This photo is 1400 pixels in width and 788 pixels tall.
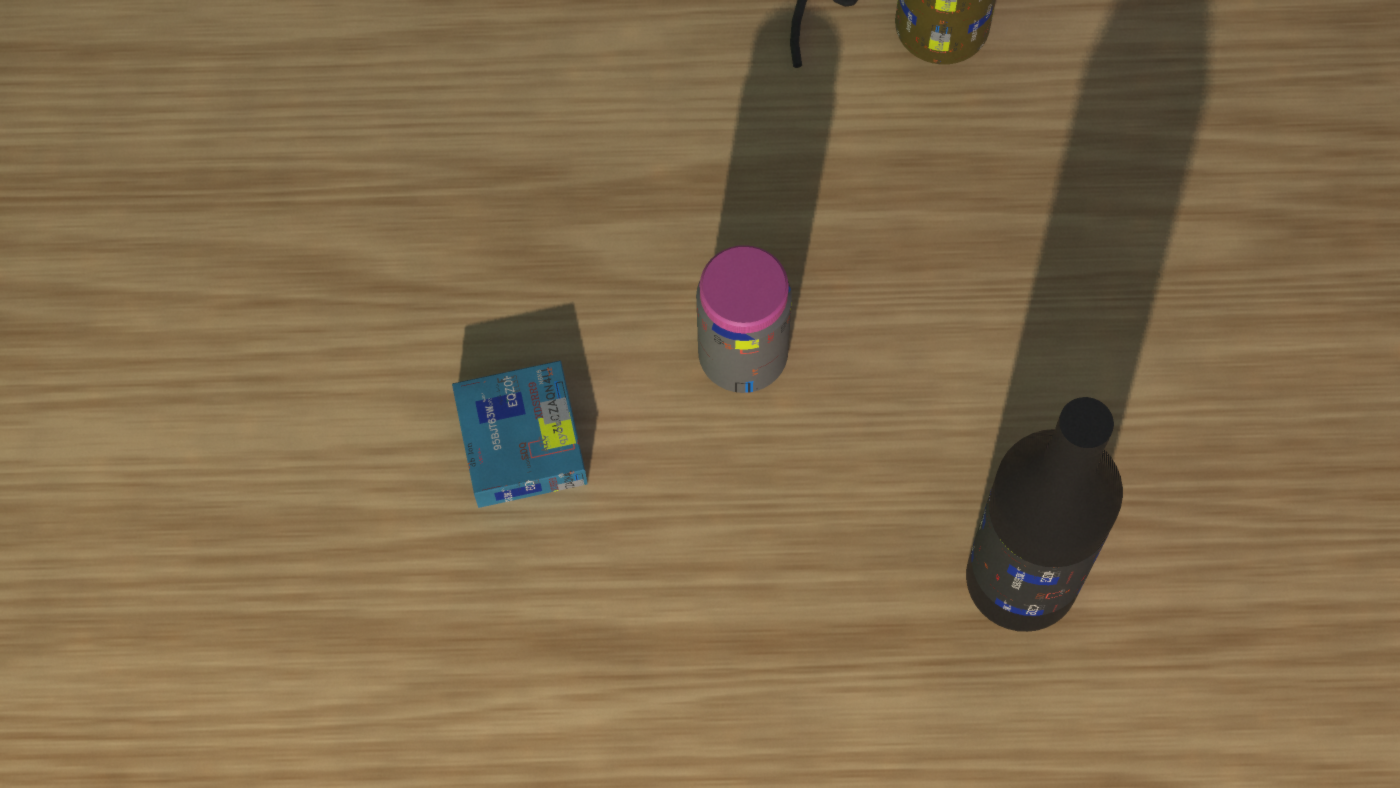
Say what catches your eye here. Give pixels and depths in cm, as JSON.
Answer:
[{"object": "jar", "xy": [743, 319], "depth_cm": 150.6}]

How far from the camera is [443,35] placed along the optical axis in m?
1.720

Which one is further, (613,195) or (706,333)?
(613,195)

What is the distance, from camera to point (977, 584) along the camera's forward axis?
152.9 centimetres

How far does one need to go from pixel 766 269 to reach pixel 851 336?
135 millimetres

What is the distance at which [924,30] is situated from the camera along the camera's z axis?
166.3 cm

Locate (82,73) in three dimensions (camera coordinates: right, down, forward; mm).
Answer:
(-452, -235, 1712)

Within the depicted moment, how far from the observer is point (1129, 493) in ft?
5.209

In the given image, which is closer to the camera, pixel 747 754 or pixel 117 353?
pixel 747 754

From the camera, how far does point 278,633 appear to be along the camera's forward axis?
1.560m

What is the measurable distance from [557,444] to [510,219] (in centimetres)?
18.8

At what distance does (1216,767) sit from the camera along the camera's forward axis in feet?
4.988

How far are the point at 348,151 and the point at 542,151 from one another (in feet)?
0.460

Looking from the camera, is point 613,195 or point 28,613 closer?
point 28,613

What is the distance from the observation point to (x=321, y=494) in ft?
5.231

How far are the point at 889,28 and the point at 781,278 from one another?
0.293m

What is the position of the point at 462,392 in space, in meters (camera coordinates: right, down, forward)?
(-0.161, -0.001, 1.587)

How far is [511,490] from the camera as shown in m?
1.571
